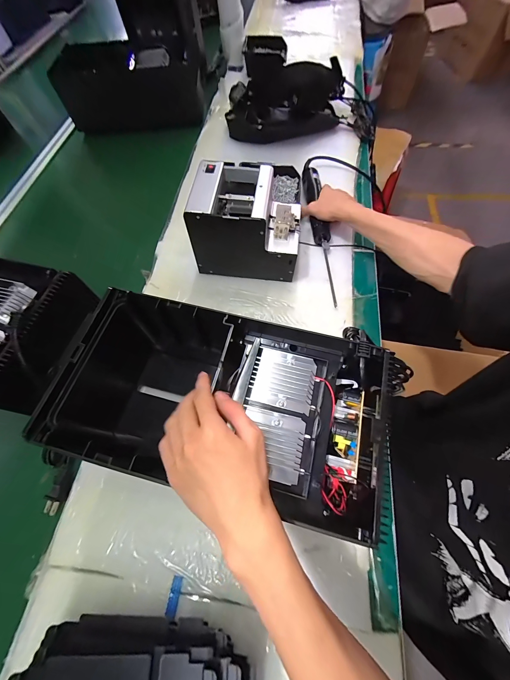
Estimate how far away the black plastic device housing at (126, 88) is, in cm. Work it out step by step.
Edges: (55, 91), (202, 81)
Physical size ~ 39.6 cm
Size in pixels = sqrt((202 - 55)**2 + (91 - 81)**2) = 147 px
Focal length ~ 270 px
Distance = focal length * physical size / size in pixels = 270 * 39.6 / 147 = 72.7 cm
